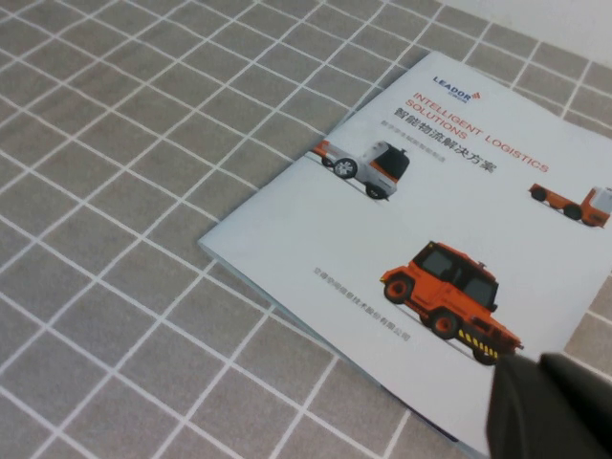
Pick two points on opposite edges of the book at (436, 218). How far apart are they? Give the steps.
Physical span ≈ 21.9 cm
Edges: (327, 136), (577, 325)
Span in pixels = sqrt((577 - 327)^2 + (325 - 136)^2) = 313 px
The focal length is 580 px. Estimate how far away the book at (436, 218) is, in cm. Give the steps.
Distance from the camera = focal length * physical span / span in pixels = 580 * 21.9 / 313 = 40.6 cm
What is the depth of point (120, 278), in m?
0.355
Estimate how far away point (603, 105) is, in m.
0.508
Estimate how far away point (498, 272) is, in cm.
38.6
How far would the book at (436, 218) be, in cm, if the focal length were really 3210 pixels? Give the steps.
Distance from the camera = focal length * physical span / span in pixels = 3210 * 21.9 / 313 = 224.6 cm
